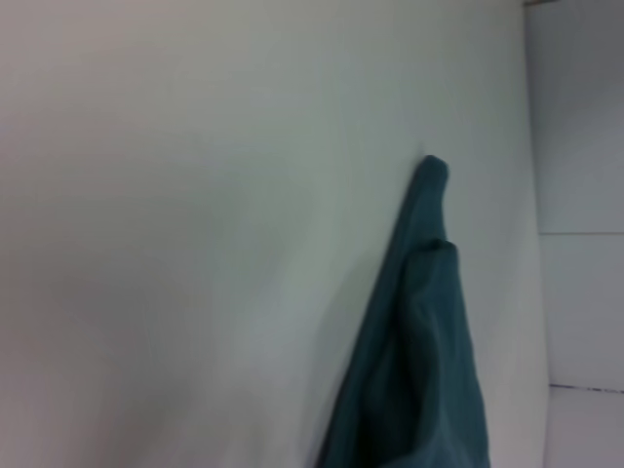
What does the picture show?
A piece of dark fabric lies folded on a plain pale surface, with grey panels along the right side.
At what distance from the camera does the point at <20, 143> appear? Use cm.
11.1 cm
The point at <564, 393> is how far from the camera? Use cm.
121.8 cm
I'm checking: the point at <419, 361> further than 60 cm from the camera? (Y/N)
N
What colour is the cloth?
Dark teal
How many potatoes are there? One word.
Zero
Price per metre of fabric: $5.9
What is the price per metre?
$5.9
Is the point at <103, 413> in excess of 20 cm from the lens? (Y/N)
N
